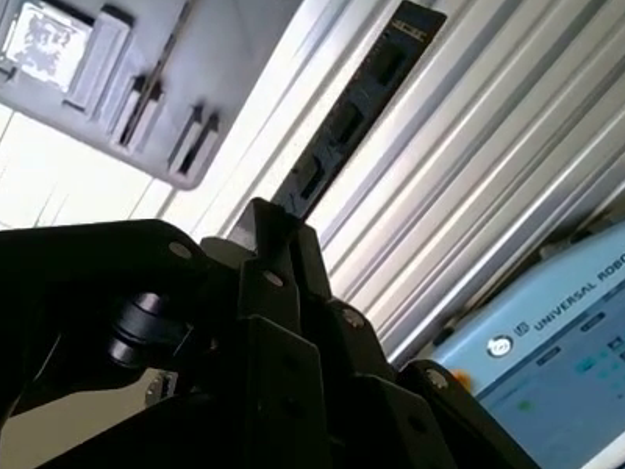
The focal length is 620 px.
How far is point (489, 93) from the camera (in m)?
0.355
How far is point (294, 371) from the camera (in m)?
0.091
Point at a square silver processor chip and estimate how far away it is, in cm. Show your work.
Pixel: (46, 41)
Edge pixels: (31, 75), (61, 11)
Size in pixels = sqrt((61 - 31)^2 + (75 - 11)^2) = 71 px
Real size ≈ 3.6 cm
Depth = focal length * real size / size in pixels = 620 * 3.6 / 71 = 31.4 cm
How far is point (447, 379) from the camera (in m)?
0.119
